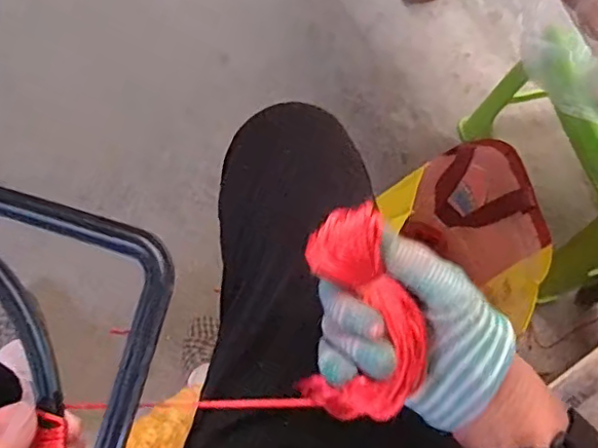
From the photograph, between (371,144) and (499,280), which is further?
(371,144)

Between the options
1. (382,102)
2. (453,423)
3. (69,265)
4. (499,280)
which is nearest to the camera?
(453,423)

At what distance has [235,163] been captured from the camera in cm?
55.7

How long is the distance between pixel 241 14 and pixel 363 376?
36.80 inches

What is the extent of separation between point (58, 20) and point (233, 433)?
91.7cm

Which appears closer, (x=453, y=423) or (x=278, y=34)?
(x=453, y=423)

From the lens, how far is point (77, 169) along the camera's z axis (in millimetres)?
1004

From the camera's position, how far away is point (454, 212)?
0.76 meters

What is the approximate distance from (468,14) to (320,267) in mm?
967

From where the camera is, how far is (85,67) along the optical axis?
3.419 ft

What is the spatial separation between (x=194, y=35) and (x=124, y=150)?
0.26 meters

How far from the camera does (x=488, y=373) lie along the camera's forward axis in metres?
0.33

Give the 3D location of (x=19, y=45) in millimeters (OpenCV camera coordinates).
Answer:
(-506, -322, 1069)

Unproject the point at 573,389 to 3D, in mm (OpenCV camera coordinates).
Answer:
(271, 163, 583)

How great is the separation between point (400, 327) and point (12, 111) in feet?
3.07

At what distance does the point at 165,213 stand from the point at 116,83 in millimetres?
252

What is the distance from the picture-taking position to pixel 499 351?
32.7cm

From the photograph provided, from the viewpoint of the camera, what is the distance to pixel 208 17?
1100 mm

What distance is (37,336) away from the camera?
0.34 meters

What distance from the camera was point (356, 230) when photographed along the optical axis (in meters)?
0.31

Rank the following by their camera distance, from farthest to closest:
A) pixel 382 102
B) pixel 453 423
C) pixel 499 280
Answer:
pixel 382 102
pixel 499 280
pixel 453 423

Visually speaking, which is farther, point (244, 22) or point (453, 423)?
point (244, 22)

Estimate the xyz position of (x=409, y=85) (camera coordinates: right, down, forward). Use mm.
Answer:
(196, -246, 1052)
